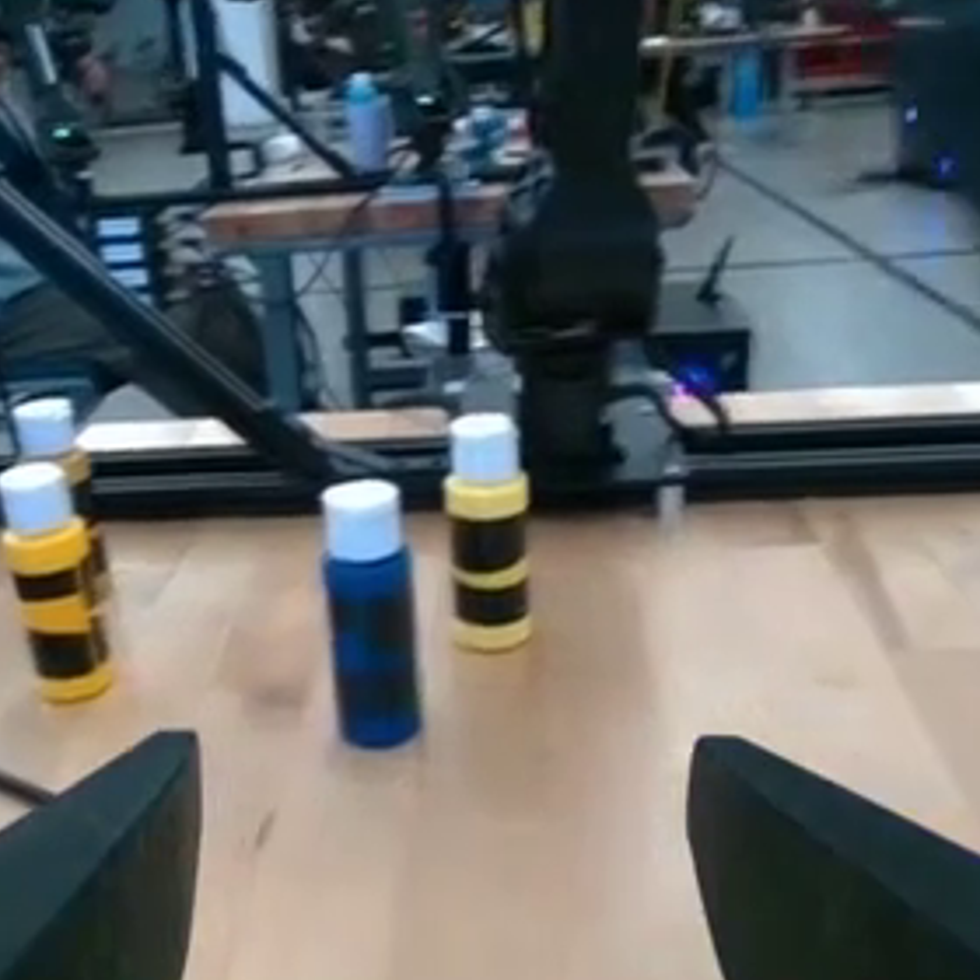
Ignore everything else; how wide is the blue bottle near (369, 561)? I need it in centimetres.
Approx. 3.1cm
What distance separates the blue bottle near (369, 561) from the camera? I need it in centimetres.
Approx. 40.8cm
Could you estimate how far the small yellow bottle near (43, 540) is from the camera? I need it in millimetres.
Approx. 465mm
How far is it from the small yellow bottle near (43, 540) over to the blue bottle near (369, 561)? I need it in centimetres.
Approx. 14.4cm
